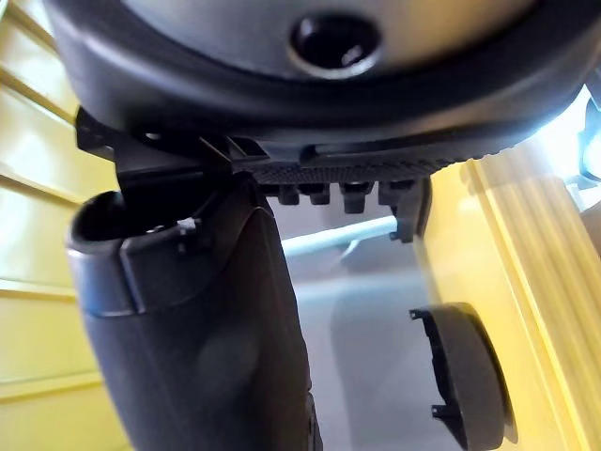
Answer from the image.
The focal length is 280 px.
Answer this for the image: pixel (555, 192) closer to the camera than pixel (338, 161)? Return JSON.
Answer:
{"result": false}
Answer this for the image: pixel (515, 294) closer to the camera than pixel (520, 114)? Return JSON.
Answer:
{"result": false}
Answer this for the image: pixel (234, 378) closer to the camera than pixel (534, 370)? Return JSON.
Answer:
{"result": true}
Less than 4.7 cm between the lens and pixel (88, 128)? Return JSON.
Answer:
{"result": false}
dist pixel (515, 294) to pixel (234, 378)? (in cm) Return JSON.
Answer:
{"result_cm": 17.4}
